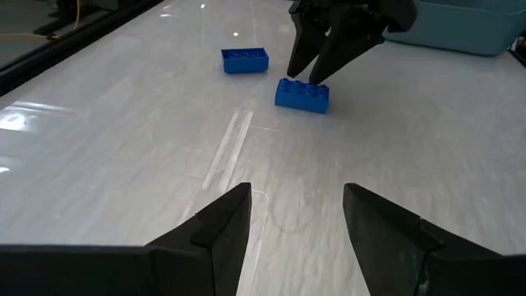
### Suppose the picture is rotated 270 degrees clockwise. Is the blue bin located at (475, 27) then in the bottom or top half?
Top.

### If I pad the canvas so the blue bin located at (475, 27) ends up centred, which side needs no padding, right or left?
Left.

